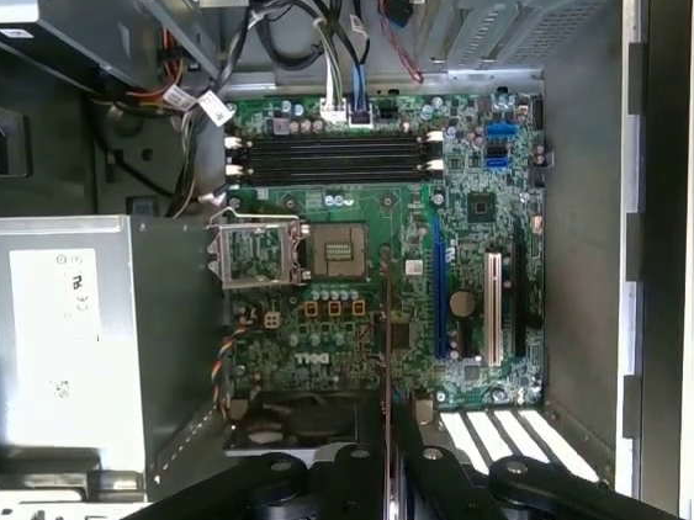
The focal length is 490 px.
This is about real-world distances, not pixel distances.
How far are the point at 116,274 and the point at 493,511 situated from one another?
212 mm

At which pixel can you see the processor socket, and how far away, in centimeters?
(327, 250), 37.8 centimeters

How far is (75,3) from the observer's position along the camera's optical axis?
10.29 inches

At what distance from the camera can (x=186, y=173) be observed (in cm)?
36.9

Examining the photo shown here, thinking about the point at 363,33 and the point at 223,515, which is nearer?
the point at 223,515

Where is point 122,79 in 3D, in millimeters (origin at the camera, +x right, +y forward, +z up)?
(-148, 321, 119)

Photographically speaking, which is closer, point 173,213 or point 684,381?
point 684,381

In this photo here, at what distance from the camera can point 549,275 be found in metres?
0.370

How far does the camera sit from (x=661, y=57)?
0.214 m

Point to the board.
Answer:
[363,301]

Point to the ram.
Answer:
[387,361]

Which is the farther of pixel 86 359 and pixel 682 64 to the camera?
pixel 86 359

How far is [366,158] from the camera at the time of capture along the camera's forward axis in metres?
0.369

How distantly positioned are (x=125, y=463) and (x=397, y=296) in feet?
0.714

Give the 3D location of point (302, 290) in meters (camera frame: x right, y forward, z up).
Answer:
(-0.035, 0.381, -0.024)

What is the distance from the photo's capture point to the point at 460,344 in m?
0.378

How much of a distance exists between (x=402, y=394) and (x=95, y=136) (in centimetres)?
31.6

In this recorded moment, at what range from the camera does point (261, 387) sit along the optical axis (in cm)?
38.6

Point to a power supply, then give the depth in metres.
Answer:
(56,338), 0.242 metres

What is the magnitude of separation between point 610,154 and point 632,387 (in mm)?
124

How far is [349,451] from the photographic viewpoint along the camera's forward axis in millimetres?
113
